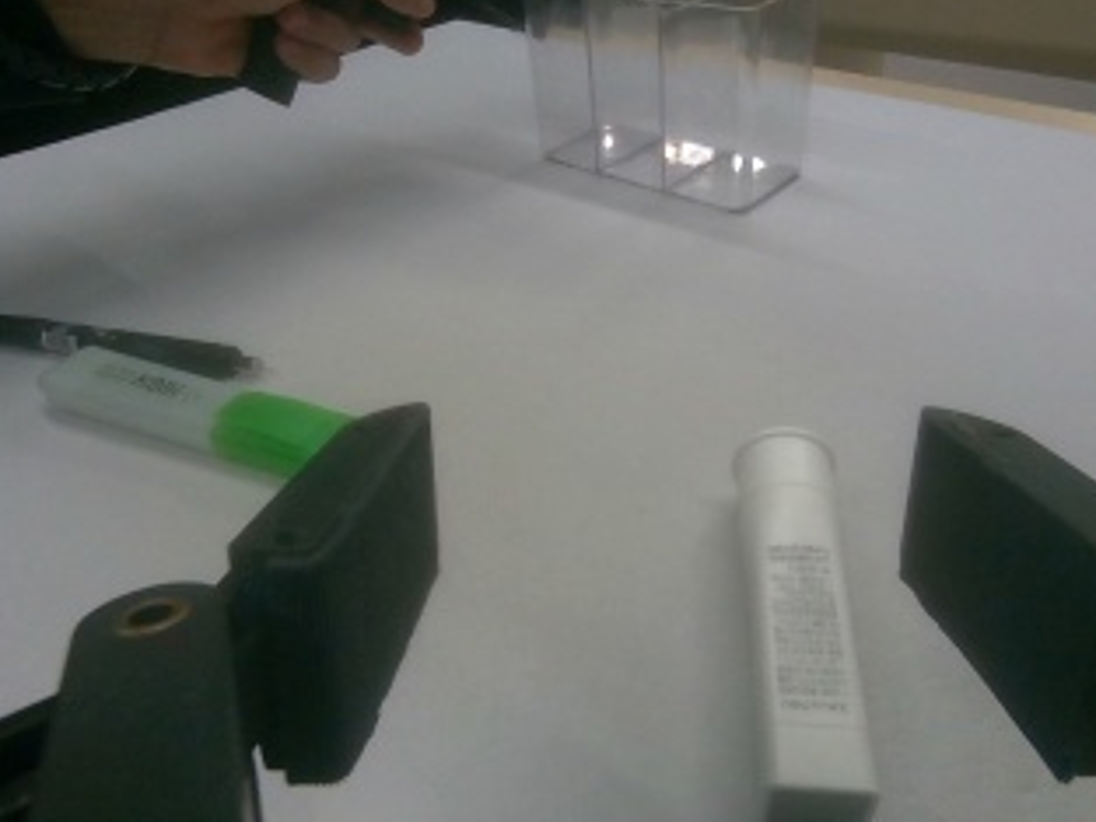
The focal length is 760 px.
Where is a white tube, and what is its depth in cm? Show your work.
Pixel: (807, 627)
Edges: (759, 632), (850, 625)
Span in the image = √((850 − 759)² + (632 − 625)²) = 91 px
Real span ≈ 1.8 cm
Depth = focal length × real span ÷ span in the image = 760 × 1.8 ÷ 91 = 15.0 cm
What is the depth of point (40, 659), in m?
0.186
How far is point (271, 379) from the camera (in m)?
0.269
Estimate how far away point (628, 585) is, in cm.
19.3
